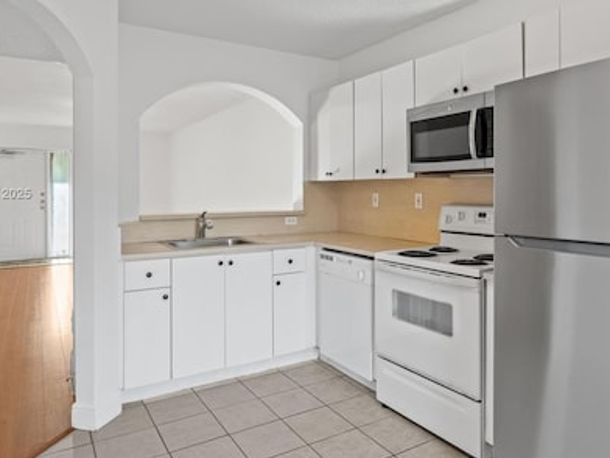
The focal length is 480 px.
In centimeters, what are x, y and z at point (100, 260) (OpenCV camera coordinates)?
(-109, 16, 268)

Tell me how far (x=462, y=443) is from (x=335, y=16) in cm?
263

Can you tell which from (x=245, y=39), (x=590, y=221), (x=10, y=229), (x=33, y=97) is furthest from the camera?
(x=10, y=229)

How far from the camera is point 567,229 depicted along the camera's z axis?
5.06 ft

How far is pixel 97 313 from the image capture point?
8.85ft

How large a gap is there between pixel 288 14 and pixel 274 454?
8.55 feet

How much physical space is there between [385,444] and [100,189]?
6.52 feet

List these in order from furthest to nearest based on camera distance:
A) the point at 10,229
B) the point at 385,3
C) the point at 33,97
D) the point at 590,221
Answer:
the point at 10,229, the point at 33,97, the point at 385,3, the point at 590,221

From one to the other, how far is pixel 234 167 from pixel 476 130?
5.13m

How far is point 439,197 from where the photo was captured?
3.25 m

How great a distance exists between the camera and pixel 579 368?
5.00 ft

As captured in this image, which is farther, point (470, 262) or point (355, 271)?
point (355, 271)

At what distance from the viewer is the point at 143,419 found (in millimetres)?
2831

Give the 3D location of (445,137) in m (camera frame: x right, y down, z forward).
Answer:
(0.80, -0.52, 2.67)

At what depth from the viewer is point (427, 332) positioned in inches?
98.5

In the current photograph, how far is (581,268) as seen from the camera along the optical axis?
4.91 feet

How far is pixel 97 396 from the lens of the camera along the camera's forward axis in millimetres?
2735

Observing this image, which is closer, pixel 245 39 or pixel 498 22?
pixel 498 22

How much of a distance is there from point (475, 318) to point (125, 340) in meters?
2.00

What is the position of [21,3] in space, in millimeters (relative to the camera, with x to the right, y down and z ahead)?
(-1298, -1035, 2216)

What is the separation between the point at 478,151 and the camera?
7.97ft

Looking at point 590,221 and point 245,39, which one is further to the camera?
point 245,39

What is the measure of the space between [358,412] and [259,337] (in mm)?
889
